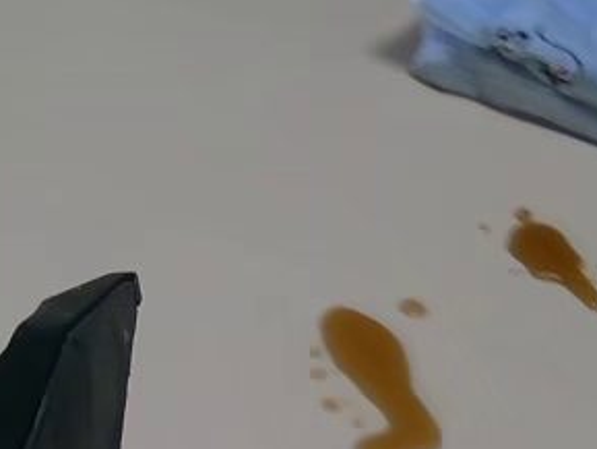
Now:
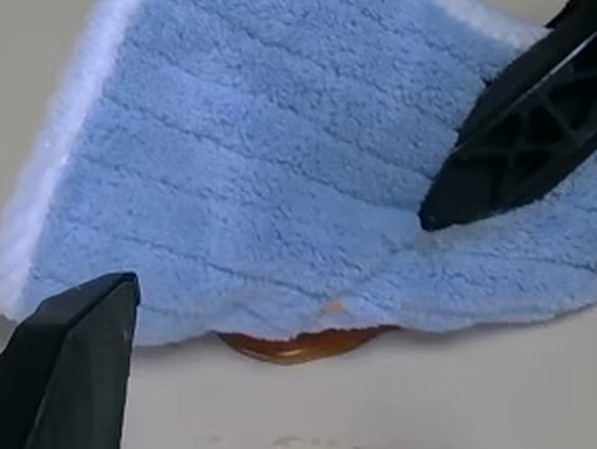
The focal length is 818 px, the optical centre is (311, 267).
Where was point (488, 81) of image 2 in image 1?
moved
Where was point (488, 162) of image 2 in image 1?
moved
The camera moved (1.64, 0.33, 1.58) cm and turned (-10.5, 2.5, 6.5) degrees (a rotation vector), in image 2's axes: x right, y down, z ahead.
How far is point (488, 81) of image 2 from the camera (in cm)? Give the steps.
Match in image 1: it moved, so can't triangulate
Depth ≈ 21.1 cm
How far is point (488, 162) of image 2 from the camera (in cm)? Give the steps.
Match in image 1: it moved, so can't triangulate
Depth ≈ 20.9 cm
